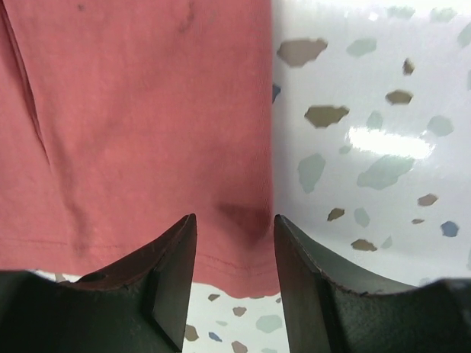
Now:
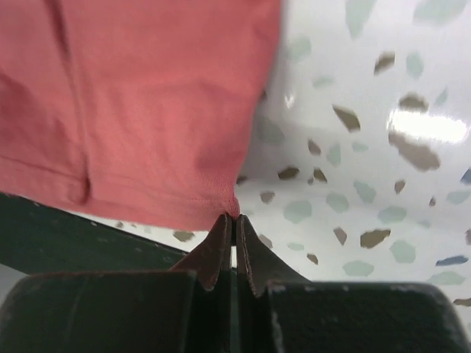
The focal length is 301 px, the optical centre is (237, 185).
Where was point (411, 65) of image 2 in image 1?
[359, 217]
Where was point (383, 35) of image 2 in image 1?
[333, 193]
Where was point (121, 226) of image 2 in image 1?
hidden
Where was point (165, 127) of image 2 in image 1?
hidden
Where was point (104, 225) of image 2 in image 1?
hidden
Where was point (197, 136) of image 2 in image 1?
hidden
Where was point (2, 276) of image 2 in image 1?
out of view
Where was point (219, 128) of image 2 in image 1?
hidden
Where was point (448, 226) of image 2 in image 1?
hidden
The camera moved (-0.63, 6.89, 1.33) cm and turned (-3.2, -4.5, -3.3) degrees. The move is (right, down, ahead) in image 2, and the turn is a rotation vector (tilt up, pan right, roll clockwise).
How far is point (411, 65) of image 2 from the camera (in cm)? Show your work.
In image 1: (359, 217)
Lens distortion: small
Corrected for the turn = (359, 217) rotated by (3.2, 4.5, 3.3) degrees = (385, 209)
Shift in y = 209 - 65 = 144 px
Pixels from centre = 209 - 185 = 24 px
Depth = (focal length * move down - pixels from centre * move ahead) / shift = (301 * 6.89 - 24 * 1.33) / 144 = (2073.89 - 31.92) / 144 = 2041.97 / 144 = 14.2 cm
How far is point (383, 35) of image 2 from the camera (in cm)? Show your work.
In image 1: (333, 193)
Lens distortion: small
Corrected for the turn = (333, 193) rotated by (3.2, 4.5, 3.3) degrees = (360, 183)
Shift in y = 183 - 35 = 148 px
Pixels from centre = 183 - 185 = -2 px
Depth = (focal length * move down - pixels from centre * move ahead) / shift = (301 * 6.89 - (-2) * 1.33) / 148 = (2073.89 - (-2.66)) / 148 = 2076.55 / 148 = 14.0 cm
